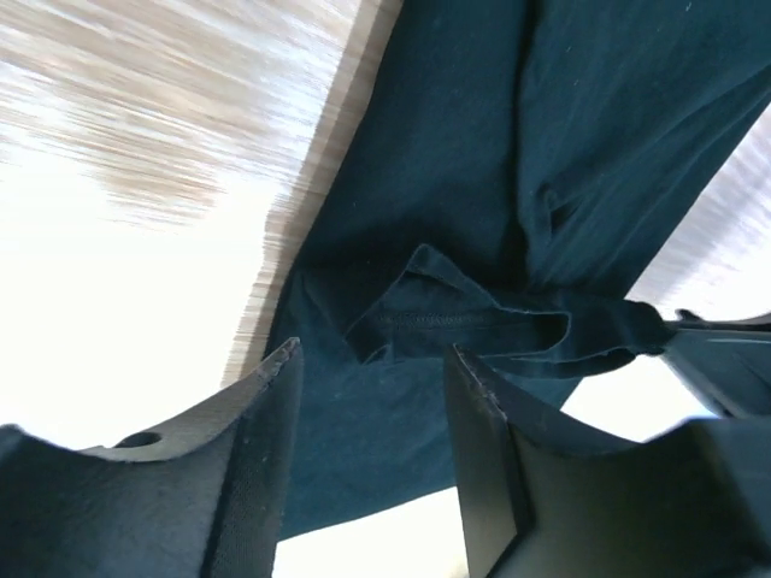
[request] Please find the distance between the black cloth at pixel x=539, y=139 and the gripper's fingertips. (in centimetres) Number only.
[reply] 11.7
